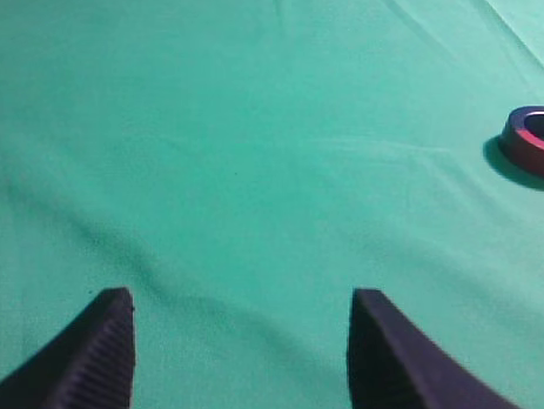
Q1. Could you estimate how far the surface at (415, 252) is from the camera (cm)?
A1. 28.8

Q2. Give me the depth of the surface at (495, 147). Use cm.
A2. 36.3

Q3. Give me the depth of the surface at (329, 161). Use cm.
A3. 33.4

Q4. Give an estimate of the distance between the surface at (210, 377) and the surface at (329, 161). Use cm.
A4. 15.4

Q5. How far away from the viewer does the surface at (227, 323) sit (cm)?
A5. 24.2

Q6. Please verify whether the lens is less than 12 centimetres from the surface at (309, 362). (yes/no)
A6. no

